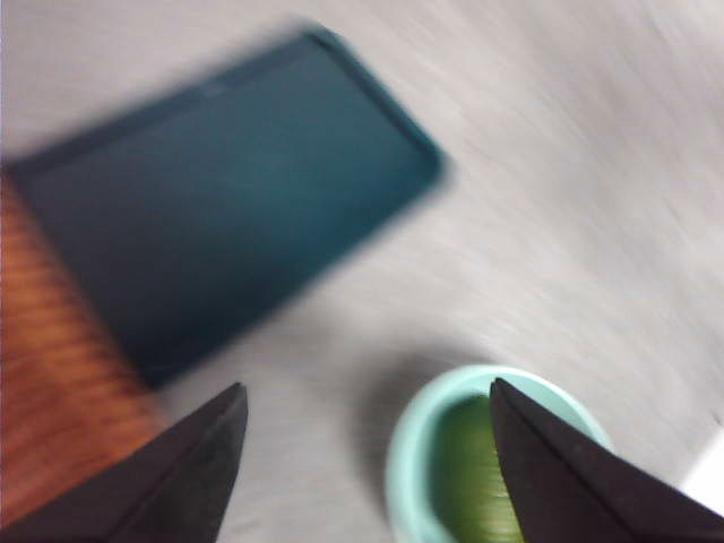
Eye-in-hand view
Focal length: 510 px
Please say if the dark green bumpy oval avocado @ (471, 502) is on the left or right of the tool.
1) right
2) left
1) right
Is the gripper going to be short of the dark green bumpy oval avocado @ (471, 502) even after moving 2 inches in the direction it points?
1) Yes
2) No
1) Yes
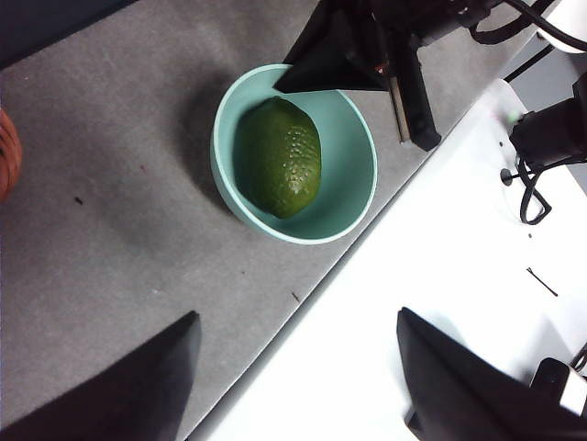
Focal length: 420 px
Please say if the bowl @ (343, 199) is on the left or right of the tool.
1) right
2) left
1) right
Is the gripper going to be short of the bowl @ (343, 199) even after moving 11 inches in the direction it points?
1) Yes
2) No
2) No
